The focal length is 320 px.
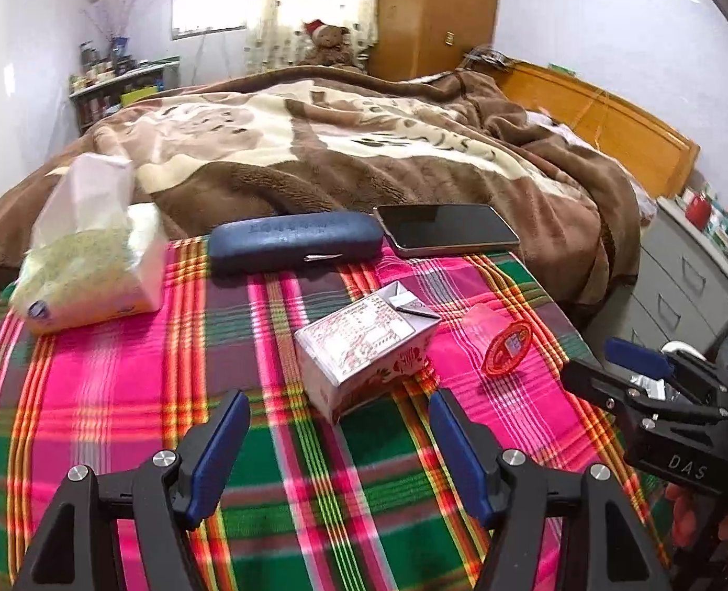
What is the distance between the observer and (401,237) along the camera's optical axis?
11.51 inches

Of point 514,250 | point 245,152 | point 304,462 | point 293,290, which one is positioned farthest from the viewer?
point 245,152

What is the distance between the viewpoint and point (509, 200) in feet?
1.887

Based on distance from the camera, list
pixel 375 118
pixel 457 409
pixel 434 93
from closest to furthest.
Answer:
pixel 457 409, pixel 375 118, pixel 434 93

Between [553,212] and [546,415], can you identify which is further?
[553,212]

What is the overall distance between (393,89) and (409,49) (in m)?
0.624

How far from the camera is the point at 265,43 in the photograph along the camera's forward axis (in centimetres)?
164.7

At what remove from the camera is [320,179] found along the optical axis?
0.431 metres

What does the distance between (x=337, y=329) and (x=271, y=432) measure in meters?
0.071

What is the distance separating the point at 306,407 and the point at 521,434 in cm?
13.6

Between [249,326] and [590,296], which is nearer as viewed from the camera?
[249,326]

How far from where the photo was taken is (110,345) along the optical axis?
17.9 centimetres

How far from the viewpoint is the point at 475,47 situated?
1385 millimetres

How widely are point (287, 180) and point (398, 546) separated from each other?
410mm

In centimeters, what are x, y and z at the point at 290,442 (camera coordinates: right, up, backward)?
(-3.9, -8.0, -15.9)

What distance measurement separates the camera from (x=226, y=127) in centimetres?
66.8

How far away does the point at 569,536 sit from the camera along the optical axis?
5.6 cm

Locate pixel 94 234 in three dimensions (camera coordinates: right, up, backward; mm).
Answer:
(-196, 49, -172)

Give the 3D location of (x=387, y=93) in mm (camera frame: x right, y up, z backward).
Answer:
(115, 888, -1213)

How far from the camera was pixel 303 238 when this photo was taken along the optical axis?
0.250m

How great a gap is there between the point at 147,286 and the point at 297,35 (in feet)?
7.860

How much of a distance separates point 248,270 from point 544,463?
0.835ft

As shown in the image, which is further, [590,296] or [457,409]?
[590,296]
